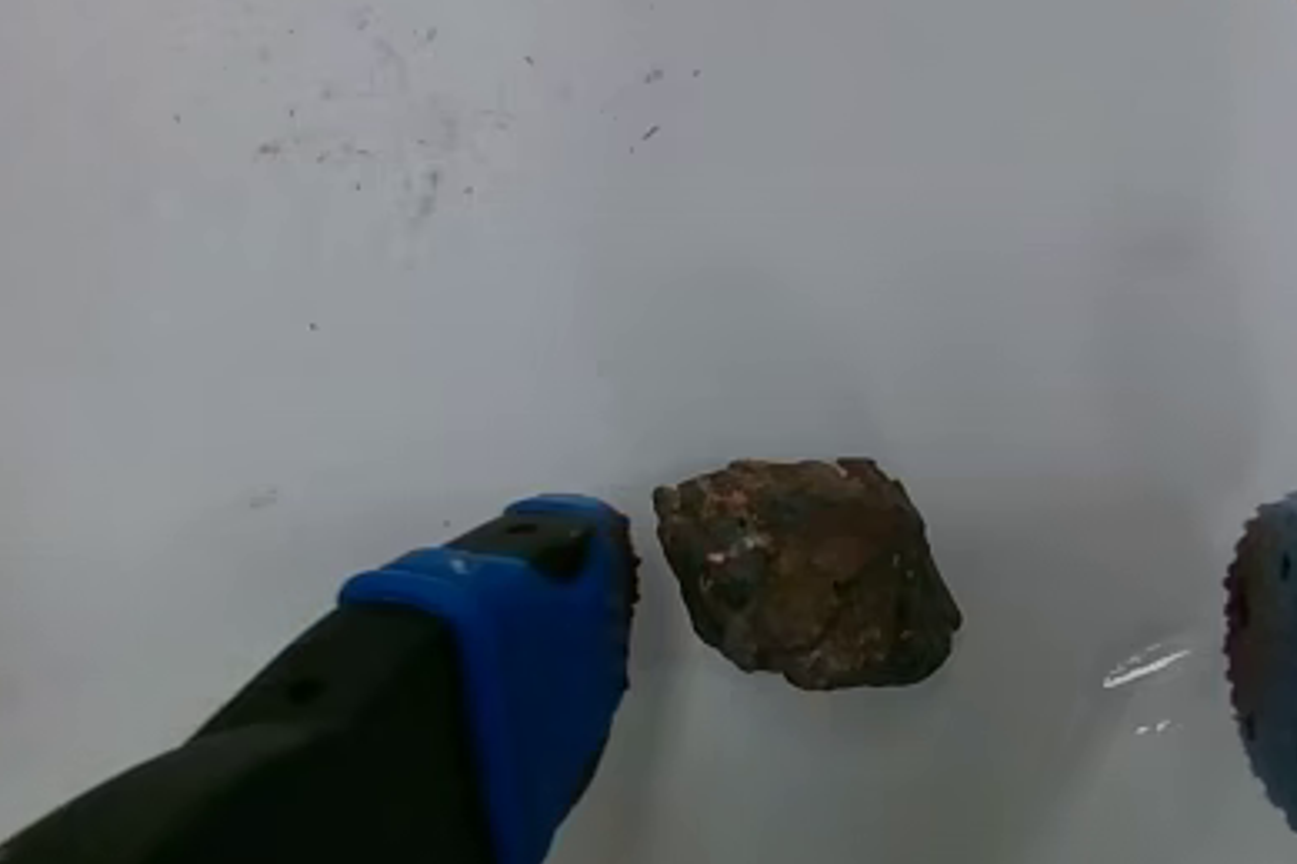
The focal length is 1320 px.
<question>Measure the width of the brown mineral at 811,572 from the image.</question>
<answer>Close to 2.2 cm.</answer>
<question>Find the depth of the white paper sheet at 748,41.</question>
<answer>I'd say 10.6 cm.</answer>
<question>Let me know the depth of the brown mineral at 811,572.</question>
<answer>About 10.5 cm from the camera.</answer>
<question>I want to know how far the white paper sheet at 748,41 is from the brown mineral at 811,572.</question>
<answer>About 4.3 cm apart.</answer>
